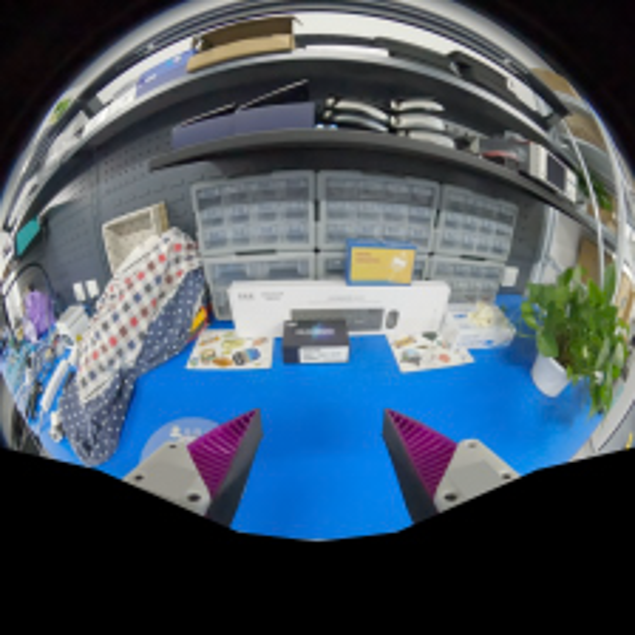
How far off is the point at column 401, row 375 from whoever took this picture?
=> 50.0 cm
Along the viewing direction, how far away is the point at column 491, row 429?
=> 35.8 cm
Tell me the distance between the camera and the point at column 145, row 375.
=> 48.6 cm
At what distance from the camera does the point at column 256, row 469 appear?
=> 33.4 cm
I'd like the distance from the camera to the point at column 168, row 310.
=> 51.8 cm
